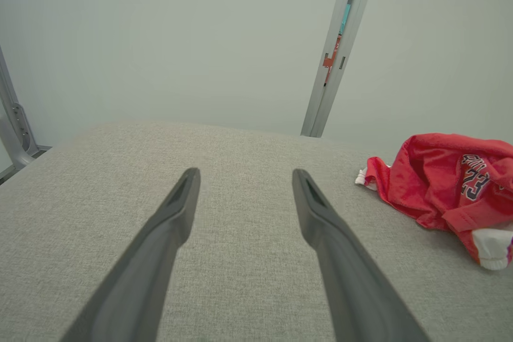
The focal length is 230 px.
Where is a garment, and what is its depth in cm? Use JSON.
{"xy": [452, 185], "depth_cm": 24.9}
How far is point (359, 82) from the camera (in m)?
0.697
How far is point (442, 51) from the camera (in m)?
0.641
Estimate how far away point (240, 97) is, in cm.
73.5
